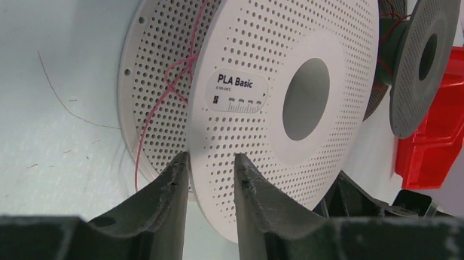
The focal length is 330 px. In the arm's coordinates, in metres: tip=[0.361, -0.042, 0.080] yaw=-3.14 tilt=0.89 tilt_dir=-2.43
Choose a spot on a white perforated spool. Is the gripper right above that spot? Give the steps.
White perforated spool: pixel (296, 16)
Going straight down, the gripper lands at: (204, 155)
Gap right in the image ≈ 0.065 m
Gap up in the image ≈ 0.062 m
Image right, in the arm's axes = (cos(yaw), sin(yaw)) = (cos(-3.14), sin(-3.14)) = (-1.000, -0.002)
Image up, in the arm's axes = (-sin(yaw), cos(yaw)) = (0.002, -1.000)
Move = gap right × image right + gap up × image up = 0.065 × (-1.000, -0.002) + 0.062 × (0.002, -1.000) = (-0.065, -0.062) m
New position = tip + move = (0.361, -0.042) + (-0.065, -0.062) = (0.296, -0.104) m
Distance to move = √((-0.065)² + (-0.062)²) = 0.090 m
Lined up (within 0.02 m)? 0.090 ≥ 0.02, so no
